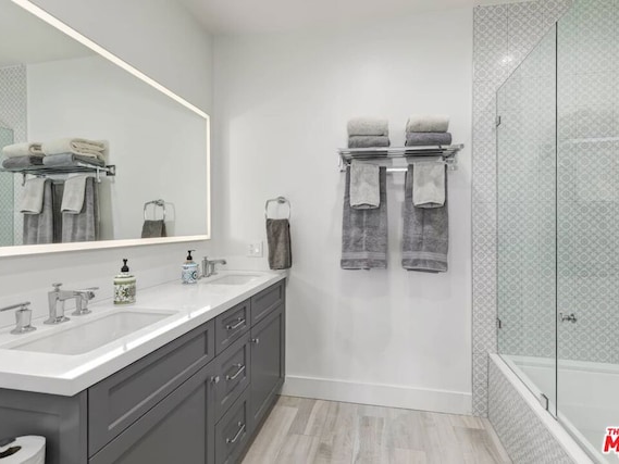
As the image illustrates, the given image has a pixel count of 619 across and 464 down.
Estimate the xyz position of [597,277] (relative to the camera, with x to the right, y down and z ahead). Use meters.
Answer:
(1.46, 0.23, 1.85)

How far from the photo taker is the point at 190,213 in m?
2.41

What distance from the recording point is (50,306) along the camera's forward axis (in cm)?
128

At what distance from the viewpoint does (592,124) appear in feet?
5.88

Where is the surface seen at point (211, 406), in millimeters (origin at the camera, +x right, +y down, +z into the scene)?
(-401, 717, 1480)

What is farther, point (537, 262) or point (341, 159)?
point (341, 159)

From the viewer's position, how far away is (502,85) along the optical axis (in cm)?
228

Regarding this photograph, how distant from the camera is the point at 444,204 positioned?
2.24 metres

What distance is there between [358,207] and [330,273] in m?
0.53

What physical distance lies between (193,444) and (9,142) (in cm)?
126

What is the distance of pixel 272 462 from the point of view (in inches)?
73.6

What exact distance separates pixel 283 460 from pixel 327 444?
10.8 inches

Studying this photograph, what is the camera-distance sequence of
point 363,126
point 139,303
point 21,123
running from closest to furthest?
point 21,123 < point 139,303 < point 363,126

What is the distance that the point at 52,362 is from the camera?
92 cm

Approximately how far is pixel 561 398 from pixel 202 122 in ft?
8.55

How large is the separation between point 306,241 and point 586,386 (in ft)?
5.68

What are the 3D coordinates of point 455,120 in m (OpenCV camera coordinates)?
(0.94, -0.73, 2.35)

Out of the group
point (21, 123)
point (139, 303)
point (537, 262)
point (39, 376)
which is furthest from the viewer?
point (537, 262)

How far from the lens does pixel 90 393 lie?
88 centimetres

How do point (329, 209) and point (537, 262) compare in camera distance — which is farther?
point (329, 209)

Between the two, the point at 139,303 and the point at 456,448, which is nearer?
the point at 139,303

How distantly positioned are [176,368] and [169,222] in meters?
1.15

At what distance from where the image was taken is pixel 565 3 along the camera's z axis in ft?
7.38
